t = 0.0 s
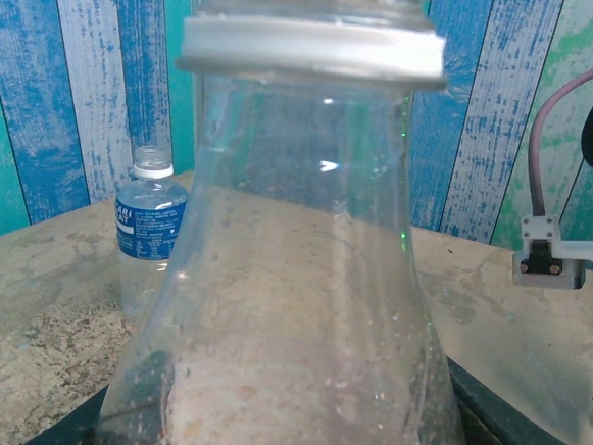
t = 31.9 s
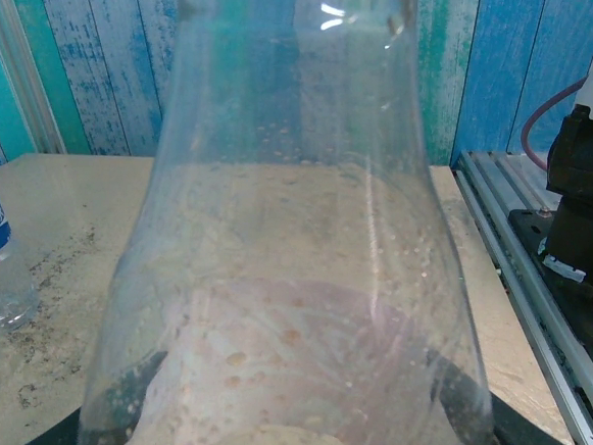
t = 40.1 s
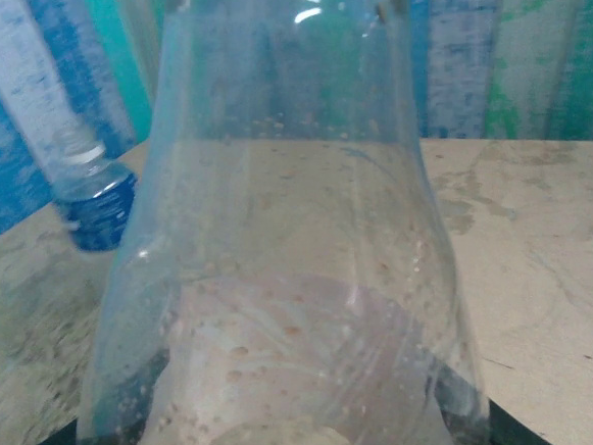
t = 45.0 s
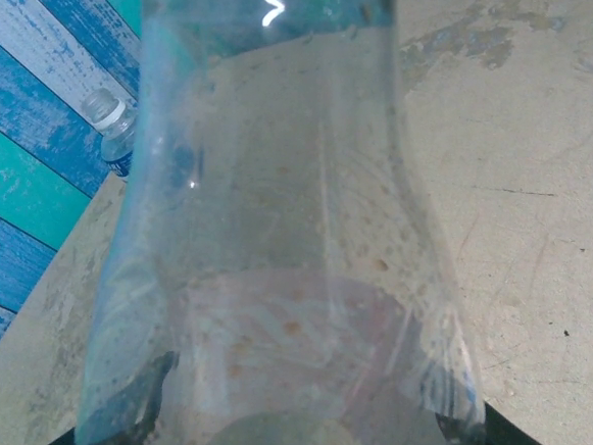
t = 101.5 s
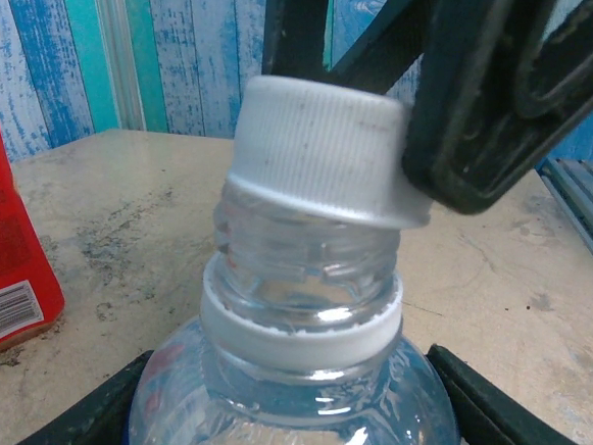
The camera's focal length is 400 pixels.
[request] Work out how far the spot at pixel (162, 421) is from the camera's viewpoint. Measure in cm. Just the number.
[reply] 6.9
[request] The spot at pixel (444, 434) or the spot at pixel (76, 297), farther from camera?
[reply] spot at pixel (76, 297)
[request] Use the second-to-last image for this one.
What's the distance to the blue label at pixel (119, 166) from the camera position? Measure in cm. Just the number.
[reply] 32.7
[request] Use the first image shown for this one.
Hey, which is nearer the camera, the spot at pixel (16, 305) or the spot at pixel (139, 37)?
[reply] spot at pixel (16, 305)
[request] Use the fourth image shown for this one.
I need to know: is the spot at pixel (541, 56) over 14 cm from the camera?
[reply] Yes.
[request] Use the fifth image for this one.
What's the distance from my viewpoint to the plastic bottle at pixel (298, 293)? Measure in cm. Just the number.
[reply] 6.1
